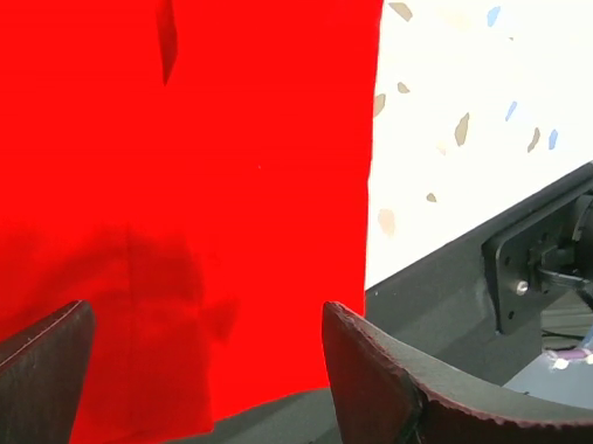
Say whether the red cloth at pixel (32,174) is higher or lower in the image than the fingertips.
Higher
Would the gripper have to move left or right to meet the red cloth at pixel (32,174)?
Left
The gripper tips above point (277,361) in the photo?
Yes
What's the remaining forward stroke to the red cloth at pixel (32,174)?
3.9 centimeters
